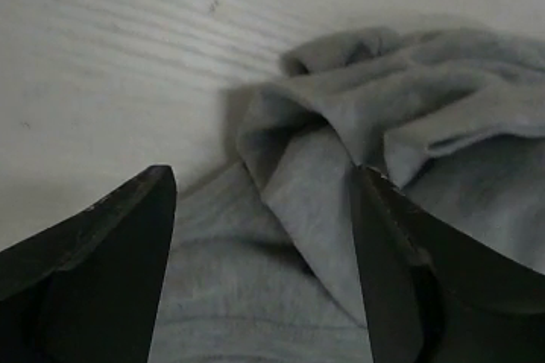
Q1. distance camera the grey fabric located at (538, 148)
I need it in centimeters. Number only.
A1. 19.6

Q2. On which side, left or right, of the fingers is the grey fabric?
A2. right

